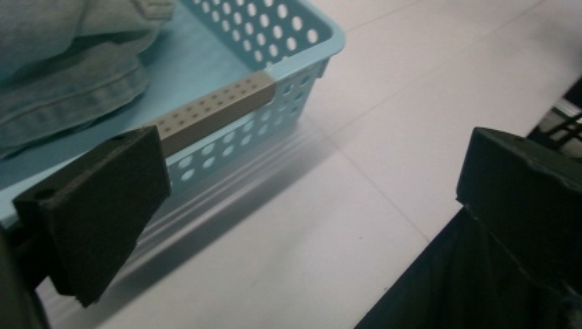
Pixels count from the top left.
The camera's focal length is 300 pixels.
Can you tell how far the spot at pixel (x=511, y=287) is from the camera (mm)? Answer in a sentence.
=> Seen from the camera, the spot at pixel (x=511, y=287) lies at a depth of 202mm.
How far is the spot at pixel (x=533, y=307) from me, looking through this camera (mm)? Answer in a sentence.
=> The depth of the spot at pixel (x=533, y=307) is 196mm.
Which is more close to camera, the spot at pixel (x=202, y=217) or the spot at pixel (x=168, y=144)? Answer in a sentence.
=> Between the spot at pixel (x=202, y=217) and the spot at pixel (x=168, y=144), the one closer to the camera is the spot at pixel (x=168, y=144).
